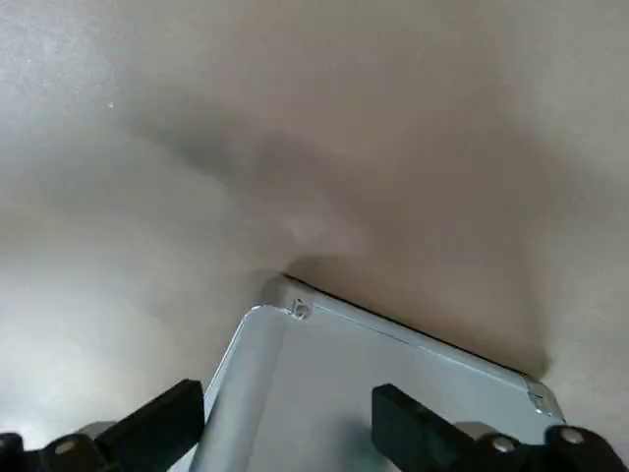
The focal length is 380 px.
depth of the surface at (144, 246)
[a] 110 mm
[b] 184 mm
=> b
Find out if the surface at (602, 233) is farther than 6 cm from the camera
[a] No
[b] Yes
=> b
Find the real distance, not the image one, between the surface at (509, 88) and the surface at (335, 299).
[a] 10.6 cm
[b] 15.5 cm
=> a
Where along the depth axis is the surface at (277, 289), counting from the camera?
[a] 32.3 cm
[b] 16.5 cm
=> b
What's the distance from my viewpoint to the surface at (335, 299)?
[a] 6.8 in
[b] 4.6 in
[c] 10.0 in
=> a
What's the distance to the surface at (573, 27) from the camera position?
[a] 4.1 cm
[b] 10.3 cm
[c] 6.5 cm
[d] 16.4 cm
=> b
